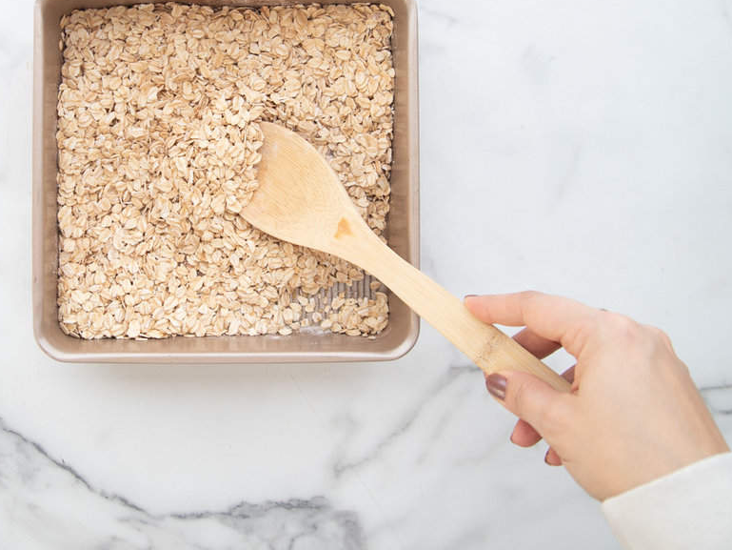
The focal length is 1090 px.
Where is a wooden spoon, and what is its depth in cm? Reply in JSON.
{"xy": [347, 236], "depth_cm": 65.5}
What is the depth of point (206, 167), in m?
0.676
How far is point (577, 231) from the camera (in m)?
0.741
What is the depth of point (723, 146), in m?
0.750
